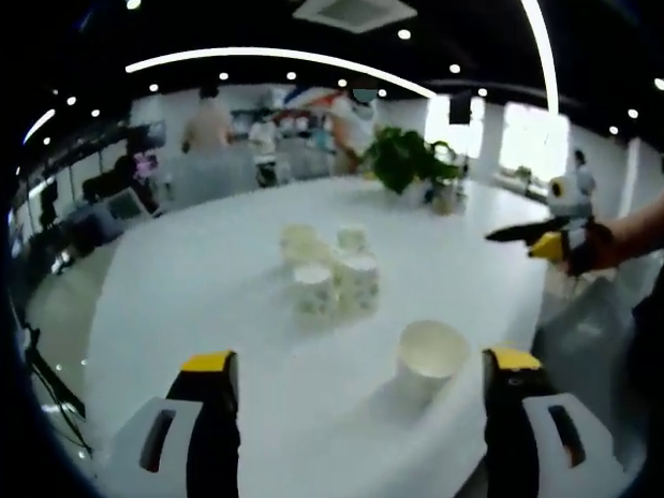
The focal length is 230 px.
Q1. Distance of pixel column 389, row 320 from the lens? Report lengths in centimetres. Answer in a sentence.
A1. In this image, the depth of pixel column 389, row 320 is roughly 32.8 cm.

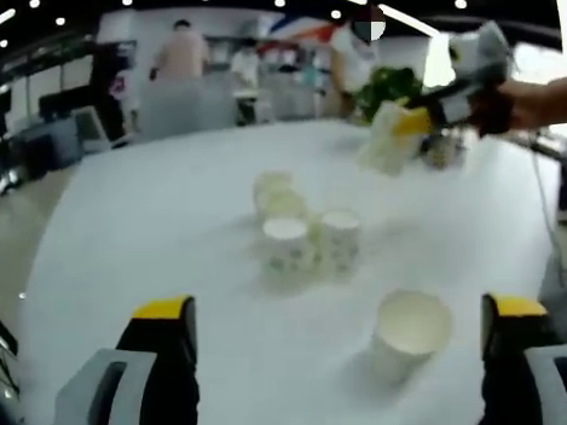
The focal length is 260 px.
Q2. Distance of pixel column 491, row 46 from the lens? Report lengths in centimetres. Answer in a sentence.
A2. In this image, the depth of pixel column 491, row 46 is roughly 18.0 cm.

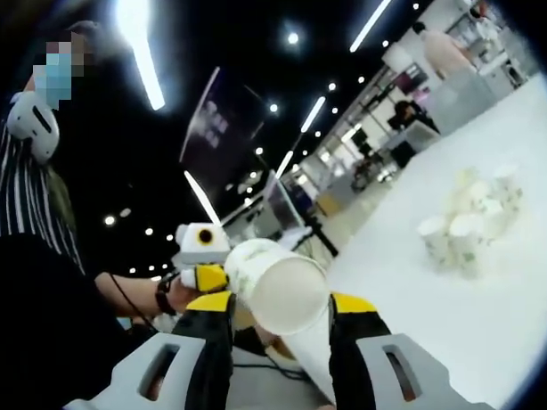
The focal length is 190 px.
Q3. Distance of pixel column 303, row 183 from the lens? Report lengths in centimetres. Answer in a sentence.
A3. In this image, the depth of pixel column 303, row 183 is roughly 538.5 cm.

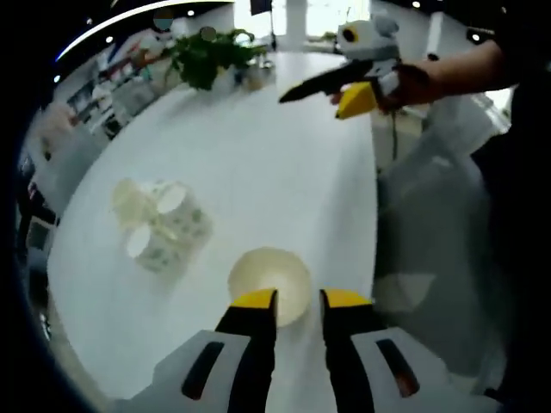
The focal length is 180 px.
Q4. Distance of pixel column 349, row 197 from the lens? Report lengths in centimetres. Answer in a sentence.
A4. In this image, the depth of pixel column 349, row 197 is roughly 29.6 cm.

